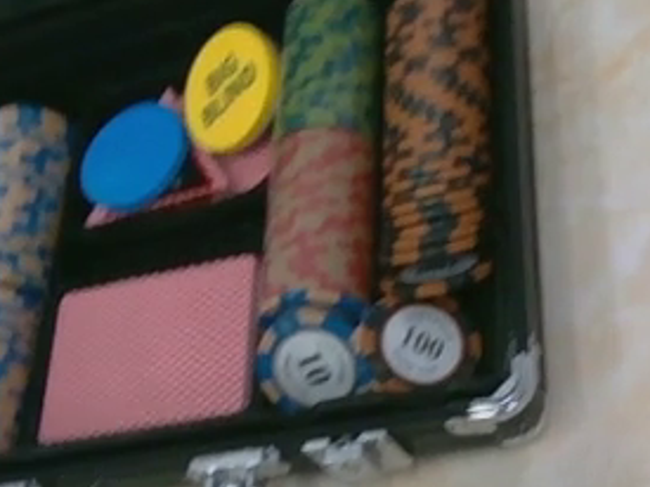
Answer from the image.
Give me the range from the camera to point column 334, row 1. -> 41.0 cm.
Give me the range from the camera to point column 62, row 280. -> 43.5 cm.
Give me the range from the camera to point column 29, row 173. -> 44.7 cm.
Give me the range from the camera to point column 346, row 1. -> 41.0 cm.
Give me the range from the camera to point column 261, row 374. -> 35.3 cm.
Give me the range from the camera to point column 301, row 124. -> 38.1 cm.
